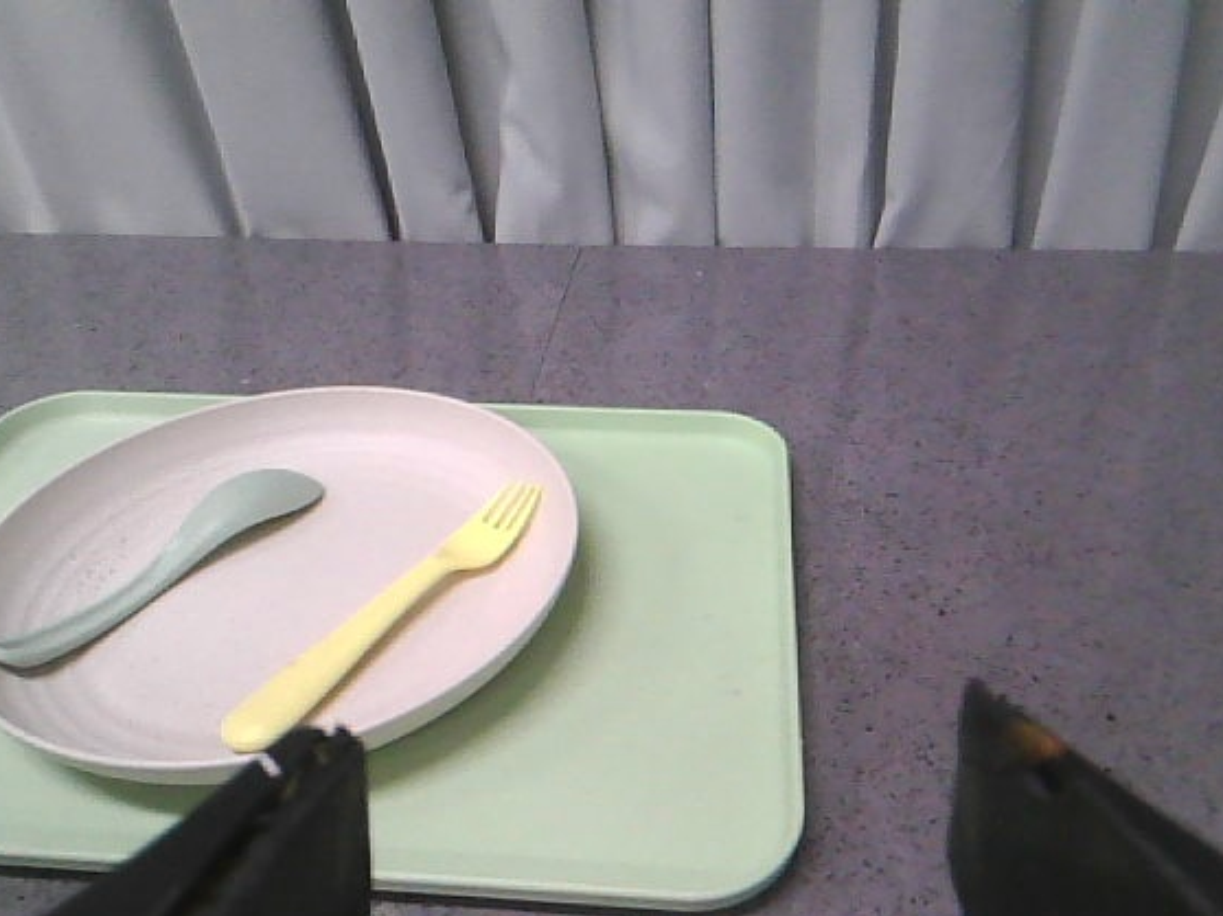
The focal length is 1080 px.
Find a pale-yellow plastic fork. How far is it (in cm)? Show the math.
Position in the image: (485, 537)
Opposite edges: (231, 746), (541, 492)
Size in the image = √((541 - 231)² + (746 - 492)²) = 401 px
Real size ≈ 15.5 cm
Depth = focal length × real size / size in the image = 1080 × 15.5 / 401 = 41.7 cm
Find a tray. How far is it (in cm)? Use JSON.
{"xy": [625, 768], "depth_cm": 35.4}
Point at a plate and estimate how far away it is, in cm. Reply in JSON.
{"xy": [406, 461], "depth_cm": 49.3}
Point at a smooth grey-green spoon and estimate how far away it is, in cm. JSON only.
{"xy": [255, 498], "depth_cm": 45.4}
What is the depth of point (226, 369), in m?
0.599
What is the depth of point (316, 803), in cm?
10.1
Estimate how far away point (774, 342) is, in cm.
60.8
